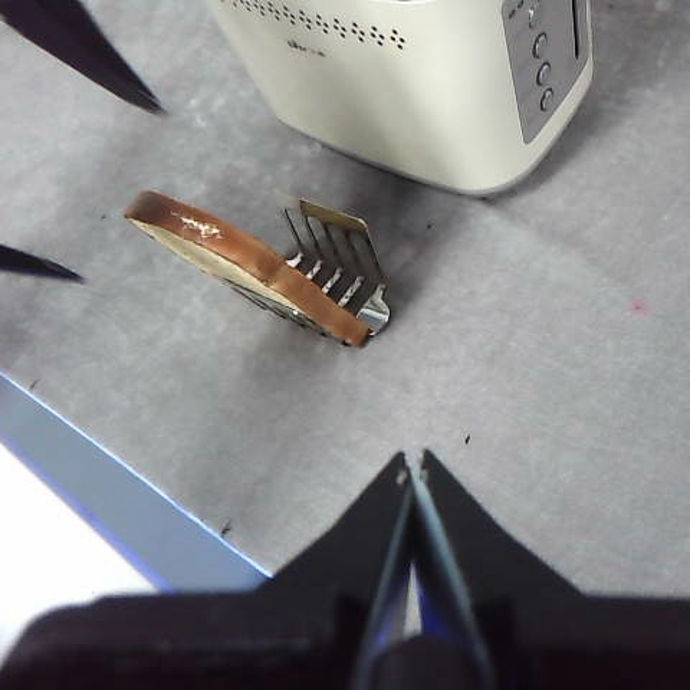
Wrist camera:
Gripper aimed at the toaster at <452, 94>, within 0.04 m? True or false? False
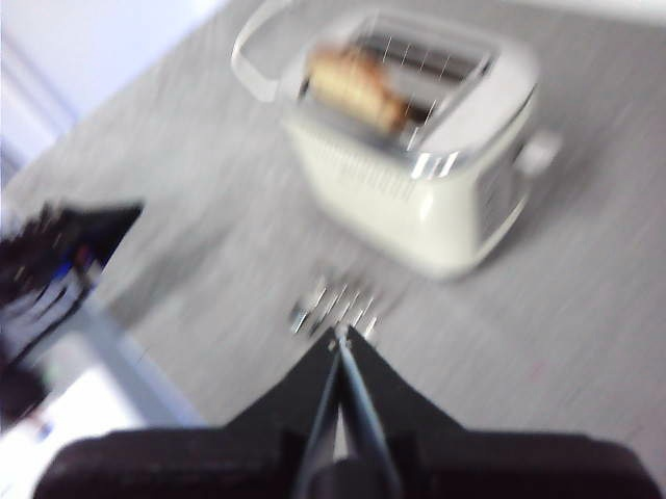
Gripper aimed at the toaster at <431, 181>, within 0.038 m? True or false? False
